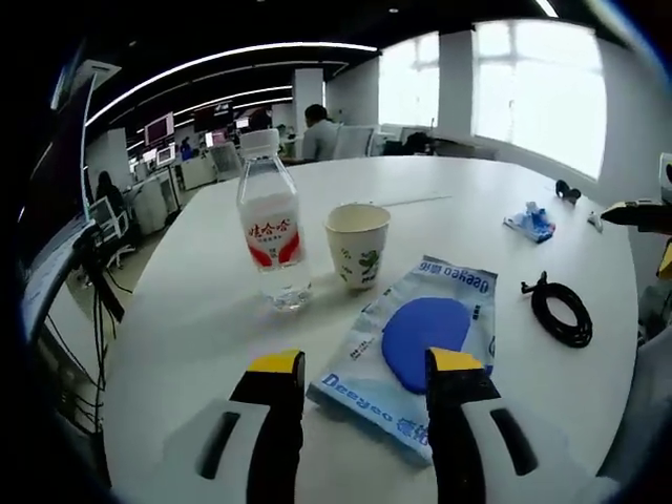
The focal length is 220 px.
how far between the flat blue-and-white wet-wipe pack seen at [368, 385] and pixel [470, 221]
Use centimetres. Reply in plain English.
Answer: The flat blue-and-white wet-wipe pack seen at [368, 385] and pixel [470, 221] are 38.8 centimeters apart.
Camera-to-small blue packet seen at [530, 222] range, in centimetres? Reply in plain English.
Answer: The distance from the camera to the small blue packet seen at [530, 222] is 34.7 centimeters.
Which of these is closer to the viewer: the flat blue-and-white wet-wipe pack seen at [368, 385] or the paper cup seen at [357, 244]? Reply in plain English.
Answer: Between the paper cup seen at [357, 244] and the flat blue-and-white wet-wipe pack seen at [368, 385], the nearer to the camera turns out to be the flat blue-and-white wet-wipe pack.
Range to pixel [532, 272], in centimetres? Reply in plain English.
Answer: Pixel [532, 272] is at a depth of 27.1 centimeters.
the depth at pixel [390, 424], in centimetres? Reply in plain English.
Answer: The distance between the camera and pixel [390, 424] comes out to 11.9 centimeters.
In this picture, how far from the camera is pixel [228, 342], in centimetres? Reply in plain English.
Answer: Judging by eye, pixel [228, 342] is 18.8 centimeters from the camera.
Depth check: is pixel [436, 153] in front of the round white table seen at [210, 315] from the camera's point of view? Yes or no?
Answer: No
